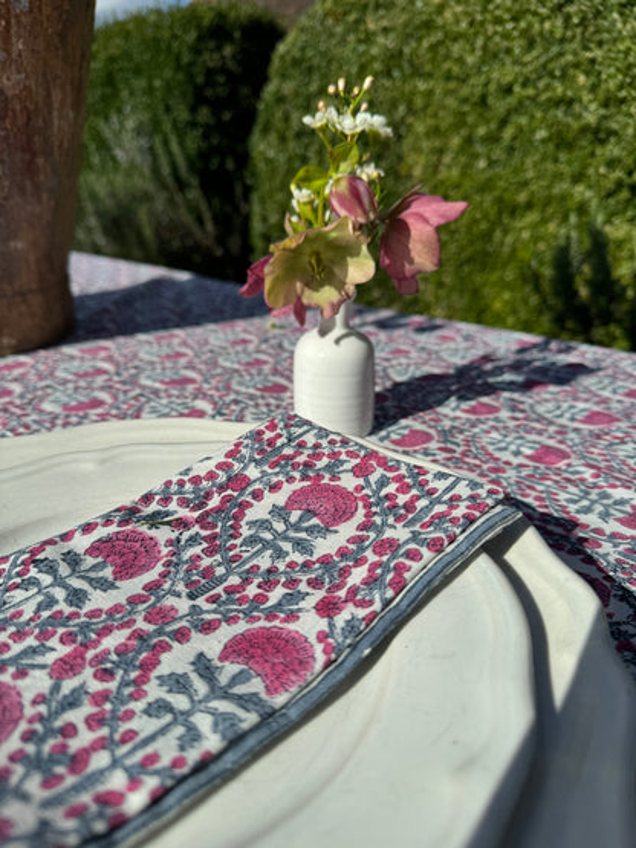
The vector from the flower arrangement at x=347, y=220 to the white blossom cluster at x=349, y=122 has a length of 84 mm.
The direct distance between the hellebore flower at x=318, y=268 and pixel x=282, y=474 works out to 151 mm.
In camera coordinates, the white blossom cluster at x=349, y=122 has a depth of 639 mm.
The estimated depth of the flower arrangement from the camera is 593 mm.
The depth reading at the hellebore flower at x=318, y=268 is 612 mm.
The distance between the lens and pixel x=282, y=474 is 521 mm.
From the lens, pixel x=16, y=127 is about 877 mm away.
